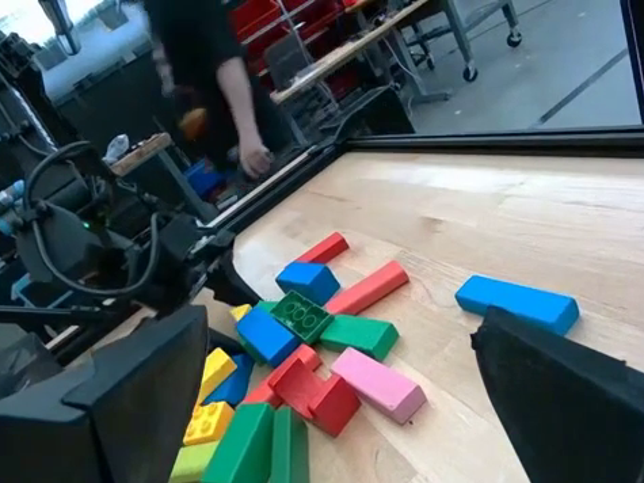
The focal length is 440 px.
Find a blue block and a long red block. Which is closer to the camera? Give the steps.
Blue block: pixel (544, 307), depth ~ 26.4 cm
Long red block: pixel (388, 278), depth ~ 38.1 cm
Comparison: 26.4 < 38.1
Closer to the camera: blue block
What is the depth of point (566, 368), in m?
0.07
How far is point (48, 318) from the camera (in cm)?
66.9
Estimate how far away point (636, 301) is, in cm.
25.0
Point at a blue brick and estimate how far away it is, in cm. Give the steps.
Position in the image: (265, 333)
Edge pixels: (254, 348), (279, 323)
Apparent size = sqrt((279 - 254)**2 + (348 - 323)**2) = 35 px
True size ~ 3.0 cm
Distance = focal length * true size / apparent size = 440 * 3.0 / 35 = 37.7 cm
